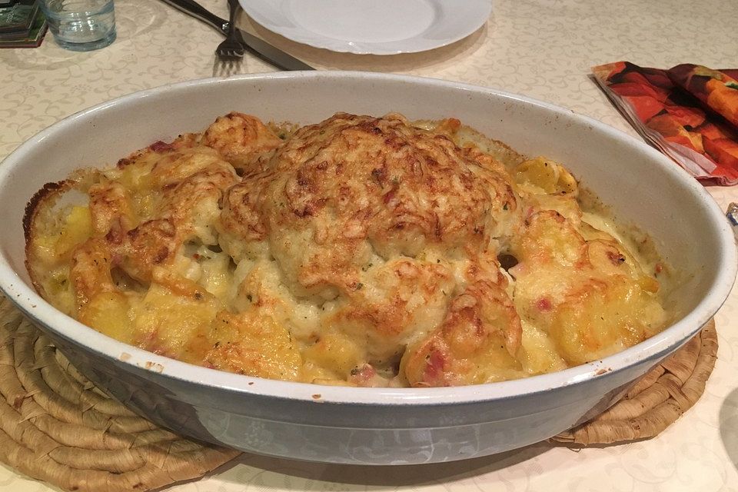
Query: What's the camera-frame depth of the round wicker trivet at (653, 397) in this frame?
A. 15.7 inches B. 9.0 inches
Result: A
